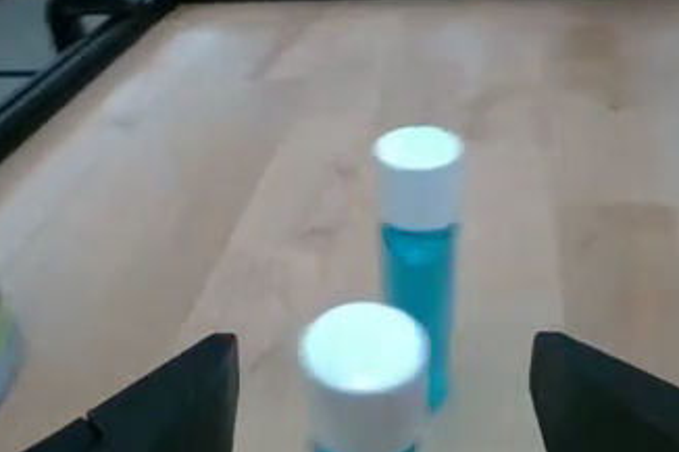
Prompt: Which of the blue tube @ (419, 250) or the small bottle @ (363, 344) leaves more empty space between itself and the top of the image?
Response: the small bottle

Prompt: Suppose one were moved onto the camera's line of sight to the other, both keeping their distances. Which of the blue tube or the small bottle @ (363, 344) would do the blocking?
Response: the small bottle

